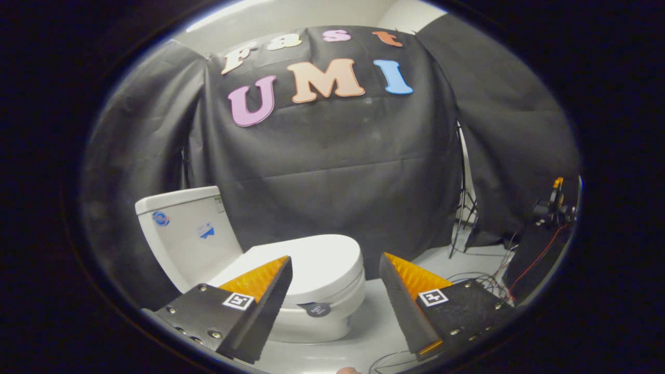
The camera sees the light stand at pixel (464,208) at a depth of 0.910 meters.
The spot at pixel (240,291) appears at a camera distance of 0.078 meters.
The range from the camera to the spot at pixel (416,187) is 0.764 meters.
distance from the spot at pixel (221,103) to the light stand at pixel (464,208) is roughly 1.758 meters
